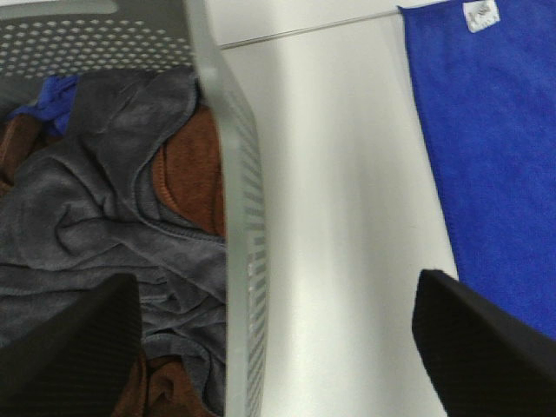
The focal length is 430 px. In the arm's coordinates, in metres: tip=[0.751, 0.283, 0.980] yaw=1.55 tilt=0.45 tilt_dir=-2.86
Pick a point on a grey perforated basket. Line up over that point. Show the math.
Grey perforated basket: at (64, 36)
Going straight down, the gripper lands at: (312, 245)
Gap right in the picture ≈ -0.170 m
Gap up in the picture ≈ 0.148 m
Picture right, in the arm's axes = (cos(yaw), sin(yaw)) = (cos(1.55), sin(1.55)) = (0.021, 1.000)
Picture up, in the arm's axes = (-sin(yaw), cos(yaw)) = (-1.000, 0.021)
Move = gap right × picture right + gap up × picture up = -0.170 × (0.021, 1.000) + 0.148 × (-1.000, 0.021) = (-0.152, -0.167) m
Target = tip + move = (0.751, 0.283) + (-0.152, -0.167) = (0.599, 0.116) m
Distance to move = √((-0.152)² + (-0.167)²) = 0.226 m
Lined up already (within 0.02 m)? 0.226 ≥ 0.02, so no
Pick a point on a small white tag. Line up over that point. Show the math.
Small white tag: at (481, 13)
Going straight down, the gripper lands at: (312, 245)
Gap right in the picture ≈ 0.144 m
Gap up in the picture ≈ 0.203 m
Picture right, in the arm's axes = (cos(yaw), sin(yaw)) = (cos(1.55), sin(1.55)) = (0.021, 1.000)
Picture up, in the arm's axes = (-sin(yaw), cos(yaw)) = (-1.000, 0.021)
Move = gap right × picture right + gap up × picture up = 0.144 × (0.021, 1.000) + 0.203 × (-1.000, 0.021) = (-0.200, 0.148) m
Target = tip + move = (0.751, 0.283) + (-0.200, 0.148) = (0.551, 0.431) m
Distance to move = √((-0.200)² + 0.148²) = 0.249 m
Lined up already (within 0.02 m)? 0.249 ≥ 0.02, so no
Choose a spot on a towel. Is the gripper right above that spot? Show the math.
Towel: at (485, 82)
Going straight down, the gripper lands at: (312, 245)
Gap right in the picture ≈ 0.147 m
Gap up in the picture ≈ 0.143 m
Picture right, in the arm's axes = (cos(yaw), sin(yaw)) = (cos(1.55), sin(1.55)) = (0.021, 1.000)
Picture up, in the arm's axes = (-sin(yaw), cos(yaw)) = (-1.000, 0.021)
Move = gap right × picture right + gap up × picture up = 0.147 × (0.021, 1.000) + 0.143 × (-1.000, 0.021) = (-0.140, 0.150) m
Target = tip + move = (0.751, 0.283) + (-0.140, 0.150) = (0.611, 0.433) m
Distance to move = √((-0.140)² + 0.150²) = 0.205 m
Lined up (within 0.02 m)? 0.205 ≥ 0.02, so no
